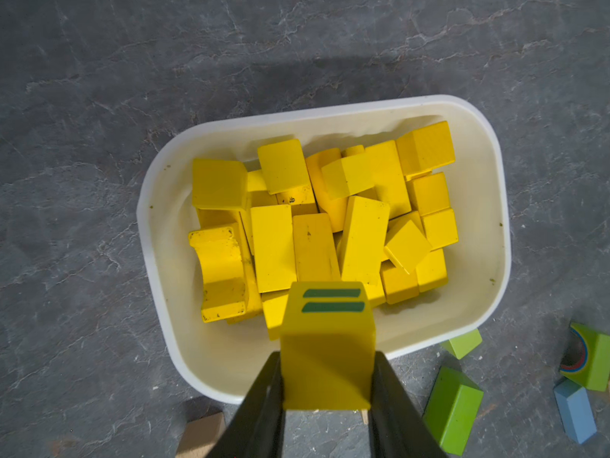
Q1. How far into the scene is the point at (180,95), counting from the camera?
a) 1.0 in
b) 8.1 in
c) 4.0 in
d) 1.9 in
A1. b)

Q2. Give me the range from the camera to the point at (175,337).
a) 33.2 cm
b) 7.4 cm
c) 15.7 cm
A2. c)

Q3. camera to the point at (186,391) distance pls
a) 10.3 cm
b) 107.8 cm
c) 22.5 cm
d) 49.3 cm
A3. c)

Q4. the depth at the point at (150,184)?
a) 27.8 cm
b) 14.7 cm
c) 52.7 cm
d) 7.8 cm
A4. b)

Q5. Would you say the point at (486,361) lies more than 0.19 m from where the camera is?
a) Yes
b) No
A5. a)

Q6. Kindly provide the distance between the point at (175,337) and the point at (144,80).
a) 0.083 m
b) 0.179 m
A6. b)

